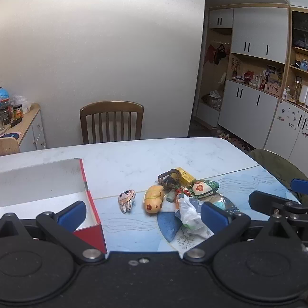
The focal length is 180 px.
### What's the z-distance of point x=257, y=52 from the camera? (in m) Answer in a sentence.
Its depth is about 1.80 m.

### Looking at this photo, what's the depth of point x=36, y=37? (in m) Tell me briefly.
Maybe 0.78 m.

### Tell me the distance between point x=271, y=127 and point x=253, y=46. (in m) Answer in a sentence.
The distance is about 1.15 m.

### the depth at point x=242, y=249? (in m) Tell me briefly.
Estimated at 0.06 m.

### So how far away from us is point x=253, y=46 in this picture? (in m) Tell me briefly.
Somewhere near 1.82 m.

